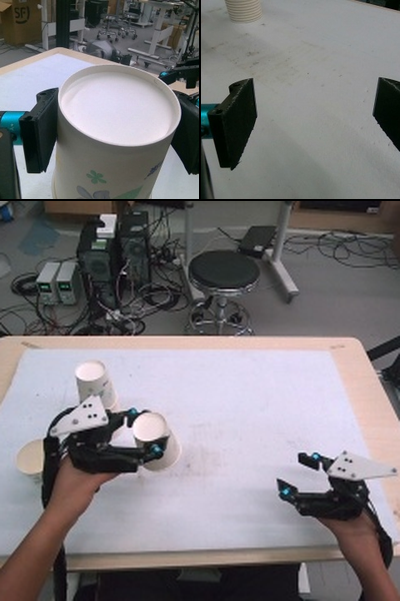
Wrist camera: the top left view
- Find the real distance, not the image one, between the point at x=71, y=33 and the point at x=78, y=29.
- 1.0 feet
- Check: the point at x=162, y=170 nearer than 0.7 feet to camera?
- no
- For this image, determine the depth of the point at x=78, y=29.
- 8.6 feet
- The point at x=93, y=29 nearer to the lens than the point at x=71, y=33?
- no
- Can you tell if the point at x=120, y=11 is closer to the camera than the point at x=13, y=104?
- no
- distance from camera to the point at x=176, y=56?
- 9.3 feet
